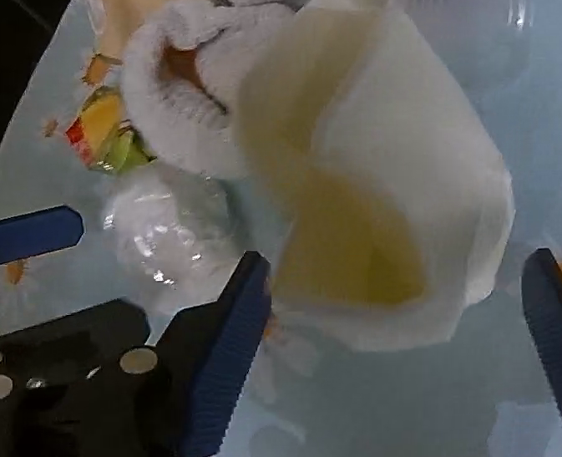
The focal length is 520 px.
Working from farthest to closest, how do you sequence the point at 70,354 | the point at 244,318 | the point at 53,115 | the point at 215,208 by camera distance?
the point at 53,115, the point at 215,208, the point at 70,354, the point at 244,318

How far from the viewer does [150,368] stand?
0.274 feet

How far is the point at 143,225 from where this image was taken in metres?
0.176

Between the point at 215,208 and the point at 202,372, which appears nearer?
the point at 202,372

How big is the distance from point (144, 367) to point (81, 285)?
0.188 m

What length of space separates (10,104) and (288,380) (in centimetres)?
69.0

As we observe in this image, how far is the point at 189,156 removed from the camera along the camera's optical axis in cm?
16.3

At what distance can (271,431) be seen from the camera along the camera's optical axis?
179 mm

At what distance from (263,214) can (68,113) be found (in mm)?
177

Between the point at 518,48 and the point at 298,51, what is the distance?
97mm

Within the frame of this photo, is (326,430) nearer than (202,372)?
No

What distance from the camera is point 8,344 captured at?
125mm

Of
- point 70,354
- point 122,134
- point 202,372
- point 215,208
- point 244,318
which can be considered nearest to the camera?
point 202,372

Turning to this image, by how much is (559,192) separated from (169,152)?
0.414 feet

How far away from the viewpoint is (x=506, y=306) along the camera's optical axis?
5.76 inches

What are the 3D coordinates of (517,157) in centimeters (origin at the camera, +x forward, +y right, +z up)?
(15.4, 7.7, 2.2)

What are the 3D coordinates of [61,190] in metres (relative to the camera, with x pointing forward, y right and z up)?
(0.285, -0.131, 0.017)

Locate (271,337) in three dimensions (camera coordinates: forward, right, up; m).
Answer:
(0.188, -0.004, -0.040)

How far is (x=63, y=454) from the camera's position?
77mm

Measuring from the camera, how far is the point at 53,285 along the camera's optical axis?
26.8cm

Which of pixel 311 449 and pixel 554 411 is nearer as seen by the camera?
pixel 554 411

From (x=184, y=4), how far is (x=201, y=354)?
0.419 ft

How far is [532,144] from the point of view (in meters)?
0.152
